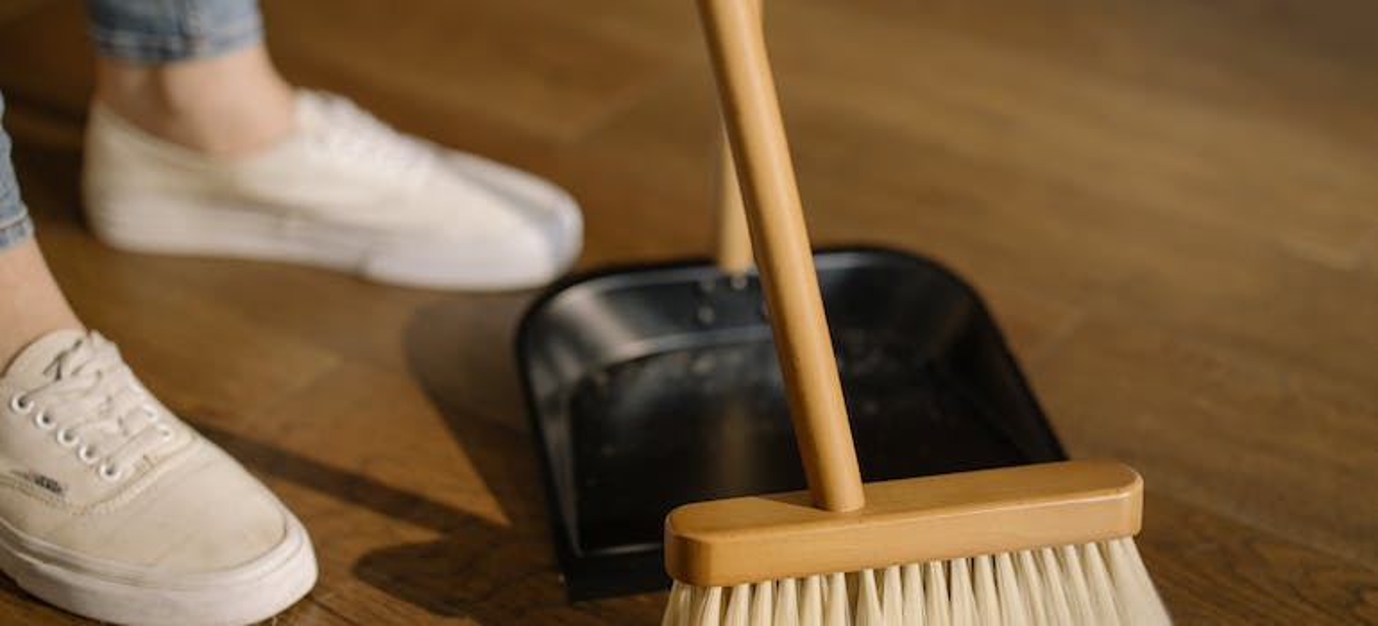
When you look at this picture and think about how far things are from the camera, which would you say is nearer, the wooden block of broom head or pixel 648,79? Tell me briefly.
It looks like the wooden block of broom head is nearer.
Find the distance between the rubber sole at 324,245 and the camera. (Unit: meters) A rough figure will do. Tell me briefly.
1.3 meters or so.
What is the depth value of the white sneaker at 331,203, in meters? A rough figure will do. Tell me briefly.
Close to 1.3 meters.
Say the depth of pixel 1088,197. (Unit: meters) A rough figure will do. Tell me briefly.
It's 1.4 meters away.
